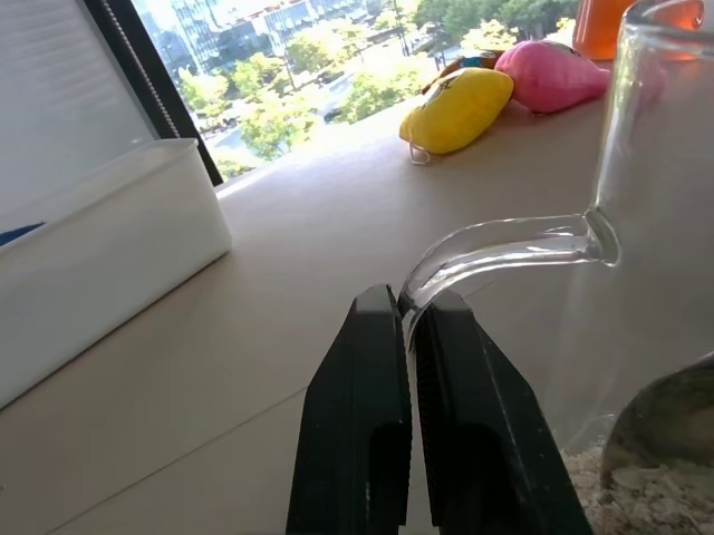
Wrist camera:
**Question:** closer one? the spot at <514, 110> / the spot at <145, 301>
**Answer:** The spot at <145, 301>

**Question:** I'm checking: the spot at <434, 482> further than 5 centimetres from the camera? Answer yes or no.
**Answer:** Yes

**Question:** What's the camera depth reading for the spot at <673, 477>? No need to be exact. Spell it out.
**Answer:** Ten centimetres

